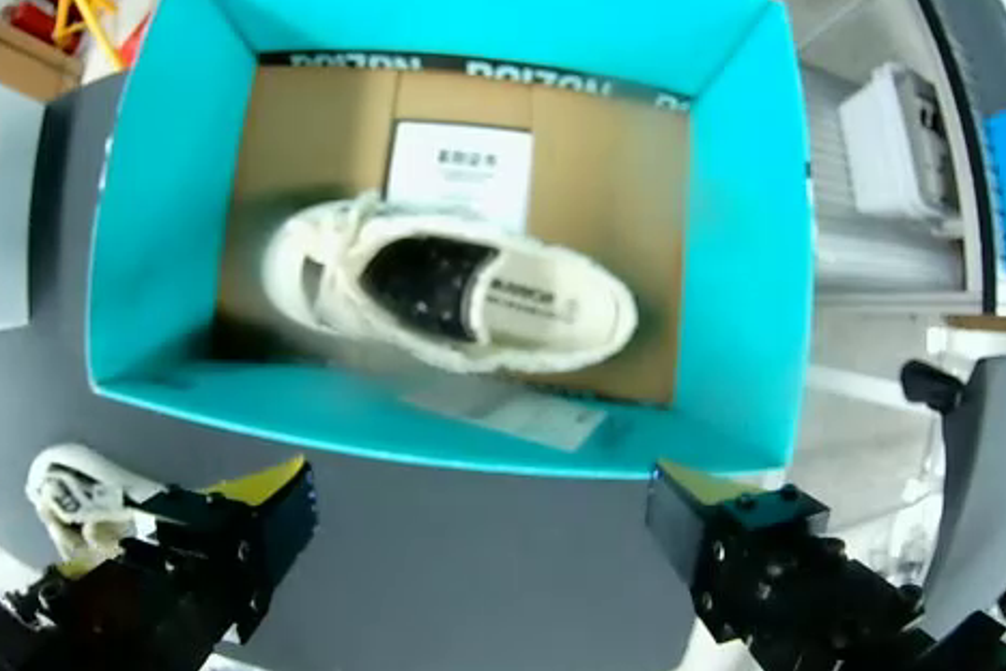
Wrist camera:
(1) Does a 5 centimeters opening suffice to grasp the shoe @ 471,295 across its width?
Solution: Nope.
